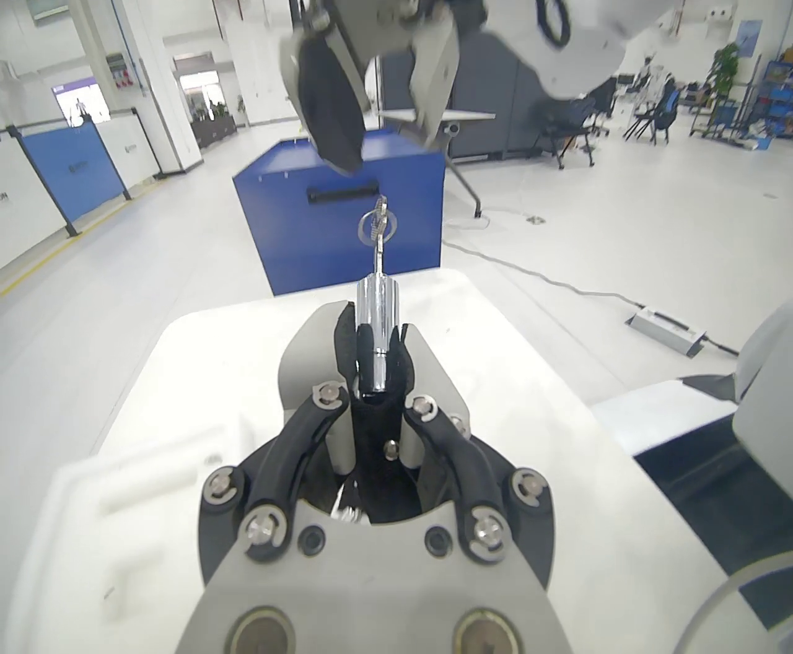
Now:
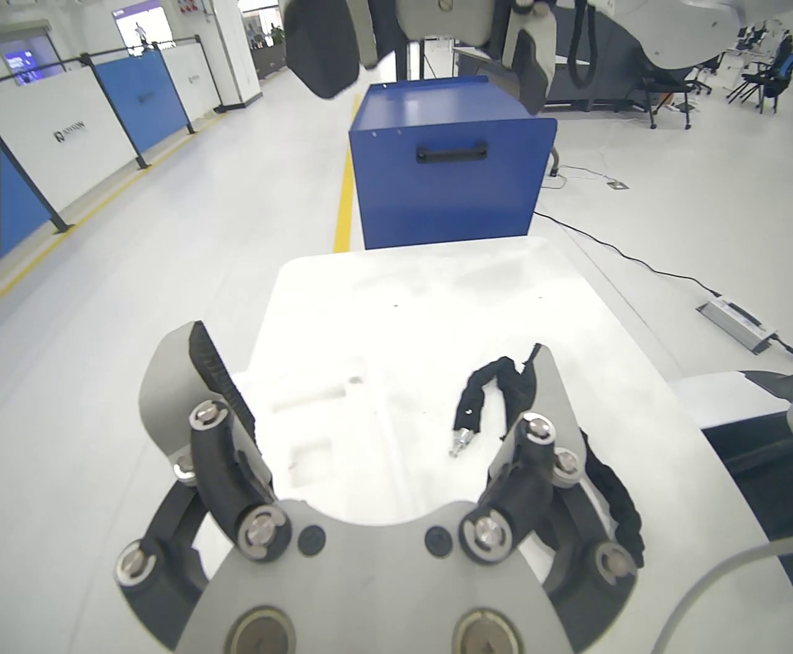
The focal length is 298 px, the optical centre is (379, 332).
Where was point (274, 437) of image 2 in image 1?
[97, 553]
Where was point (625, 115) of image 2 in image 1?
[536, 160]
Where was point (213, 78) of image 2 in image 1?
[151, 148]
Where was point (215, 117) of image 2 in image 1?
[154, 183]
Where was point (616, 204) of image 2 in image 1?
[537, 236]
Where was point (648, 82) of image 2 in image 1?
[552, 130]
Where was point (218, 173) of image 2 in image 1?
[152, 236]
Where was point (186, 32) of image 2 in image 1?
[122, 105]
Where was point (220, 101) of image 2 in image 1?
[160, 169]
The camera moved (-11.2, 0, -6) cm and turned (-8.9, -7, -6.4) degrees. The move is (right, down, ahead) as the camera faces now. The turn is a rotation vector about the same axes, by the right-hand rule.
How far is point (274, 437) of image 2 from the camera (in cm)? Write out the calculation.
Match in image 1: (97, 553)
Lens distortion: too large to triangulate
Depth ≈ 35.1 cm
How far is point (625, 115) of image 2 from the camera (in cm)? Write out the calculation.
Match in image 1: (536, 160)
Lens distortion: too large to triangulate
Depth ≈ 319.5 cm
